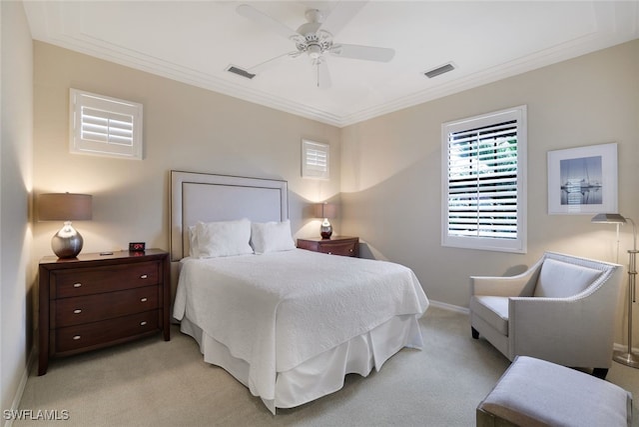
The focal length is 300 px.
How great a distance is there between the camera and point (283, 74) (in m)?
3.67

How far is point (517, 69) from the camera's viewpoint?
3.40 m

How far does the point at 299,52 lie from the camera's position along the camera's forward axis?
268cm

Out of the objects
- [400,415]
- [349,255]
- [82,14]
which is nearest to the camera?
[400,415]

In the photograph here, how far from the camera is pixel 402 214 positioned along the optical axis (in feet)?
14.8

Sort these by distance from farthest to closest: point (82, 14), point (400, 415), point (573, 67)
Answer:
point (573, 67) > point (82, 14) > point (400, 415)

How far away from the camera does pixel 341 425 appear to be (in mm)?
1839

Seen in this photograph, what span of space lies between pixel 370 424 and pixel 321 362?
18.3 inches

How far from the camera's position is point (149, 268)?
2.93 m

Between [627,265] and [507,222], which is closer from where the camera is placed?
[627,265]

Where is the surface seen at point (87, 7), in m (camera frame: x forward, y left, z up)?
(2.47, 1.92, 1.70)

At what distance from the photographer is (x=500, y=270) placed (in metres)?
3.56

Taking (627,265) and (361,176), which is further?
(361,176)

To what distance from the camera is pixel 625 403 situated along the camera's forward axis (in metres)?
1.40

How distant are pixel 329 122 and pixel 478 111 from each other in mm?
2407

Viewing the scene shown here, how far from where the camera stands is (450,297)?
400cm

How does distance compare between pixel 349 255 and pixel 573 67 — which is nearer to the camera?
pixel 573 67

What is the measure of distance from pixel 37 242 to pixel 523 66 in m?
5.28

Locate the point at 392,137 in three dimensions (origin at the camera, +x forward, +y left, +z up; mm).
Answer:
(4641, -1140, 1179)

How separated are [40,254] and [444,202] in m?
4.50

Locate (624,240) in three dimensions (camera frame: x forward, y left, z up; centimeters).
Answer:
(277, -283, -25)

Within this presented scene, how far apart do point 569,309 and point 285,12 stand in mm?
3295

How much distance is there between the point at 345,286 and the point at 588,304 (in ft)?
6.10
